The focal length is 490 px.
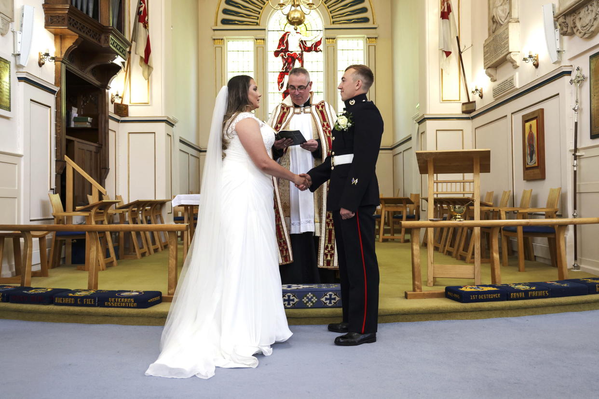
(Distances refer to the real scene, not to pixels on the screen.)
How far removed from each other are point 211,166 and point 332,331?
1.34 metres

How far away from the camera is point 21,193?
540 centimetres

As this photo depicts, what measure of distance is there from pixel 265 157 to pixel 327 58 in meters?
10.4

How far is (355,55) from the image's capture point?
12797mm

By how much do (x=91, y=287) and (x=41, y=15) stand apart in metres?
3.71

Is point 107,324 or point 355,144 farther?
point 107,324

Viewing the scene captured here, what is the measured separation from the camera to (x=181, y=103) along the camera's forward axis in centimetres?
1041

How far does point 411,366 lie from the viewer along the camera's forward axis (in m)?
2.54

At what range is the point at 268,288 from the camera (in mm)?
2920

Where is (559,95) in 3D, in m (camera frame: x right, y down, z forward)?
(3.03, -1.22, 5.76)

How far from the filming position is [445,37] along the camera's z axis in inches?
326

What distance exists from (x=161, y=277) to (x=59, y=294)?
147 cm

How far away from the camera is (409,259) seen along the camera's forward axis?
6.57 metres

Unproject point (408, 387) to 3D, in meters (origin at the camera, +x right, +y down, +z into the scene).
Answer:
(0.50, 0.86, 2.26)

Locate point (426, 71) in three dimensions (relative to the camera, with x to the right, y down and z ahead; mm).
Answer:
(2213, -2247, 8641)

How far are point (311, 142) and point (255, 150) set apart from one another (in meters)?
0.80

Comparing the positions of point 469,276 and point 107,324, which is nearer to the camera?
point 107,324

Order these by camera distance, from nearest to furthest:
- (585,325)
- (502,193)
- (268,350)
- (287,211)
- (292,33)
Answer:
(268,350), (585,325), (287,211), (502,193), (292,33)

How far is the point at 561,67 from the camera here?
5598 millimetres

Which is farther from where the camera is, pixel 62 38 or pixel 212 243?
pixel 62 38

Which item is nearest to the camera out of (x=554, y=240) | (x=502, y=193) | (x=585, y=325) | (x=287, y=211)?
(x=585, y=325)

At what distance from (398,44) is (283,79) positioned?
2.92m

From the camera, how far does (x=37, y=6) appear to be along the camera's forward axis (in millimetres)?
5797
